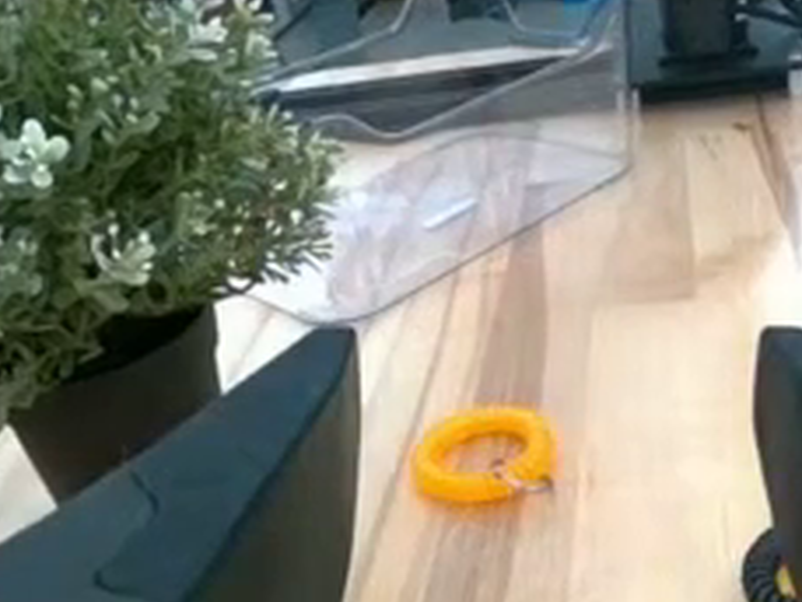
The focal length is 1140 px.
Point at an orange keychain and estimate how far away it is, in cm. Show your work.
Position in the image: (502, 421)
Opposite edges: (418, 455), (555, 455)
Size in the image = 555 − 418 = 137 px
Actual size ≈ 5.4 cm
Distance from the camera = focal length × actual size / size in the image = 1140 × 5.4 / 137 = 44.9 cm
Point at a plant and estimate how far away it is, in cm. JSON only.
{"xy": [43, 180], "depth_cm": 31.5}
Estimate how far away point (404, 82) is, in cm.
85.9
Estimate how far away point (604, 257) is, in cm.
57.5
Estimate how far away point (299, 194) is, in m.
0.390
